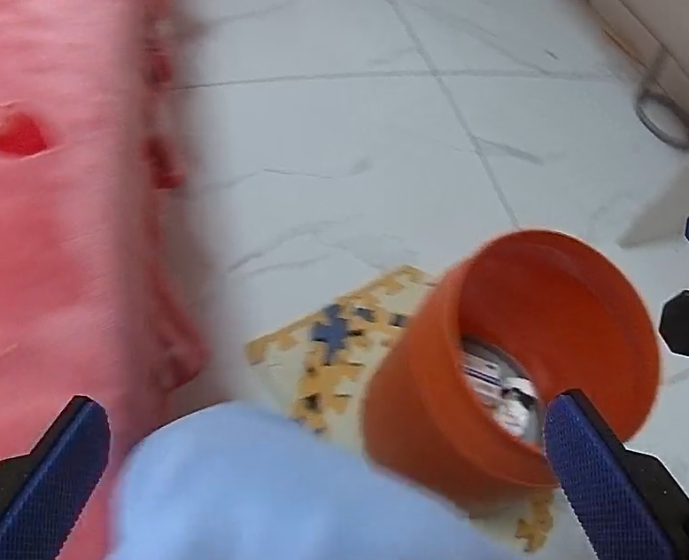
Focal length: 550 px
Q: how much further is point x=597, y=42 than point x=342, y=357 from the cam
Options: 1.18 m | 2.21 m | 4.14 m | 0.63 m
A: 0.63 m
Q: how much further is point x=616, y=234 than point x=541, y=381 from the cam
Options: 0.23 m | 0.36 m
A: 0.36 m
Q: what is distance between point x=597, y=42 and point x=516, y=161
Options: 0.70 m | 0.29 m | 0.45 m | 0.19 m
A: 0.70 m
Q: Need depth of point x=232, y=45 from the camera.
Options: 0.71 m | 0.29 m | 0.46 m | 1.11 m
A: 1.11 m
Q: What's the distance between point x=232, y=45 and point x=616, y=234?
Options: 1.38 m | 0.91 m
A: 0.91 m
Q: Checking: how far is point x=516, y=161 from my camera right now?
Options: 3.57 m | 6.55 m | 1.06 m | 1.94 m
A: 1.06 m
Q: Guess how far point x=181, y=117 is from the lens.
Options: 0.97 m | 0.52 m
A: 0.97 m
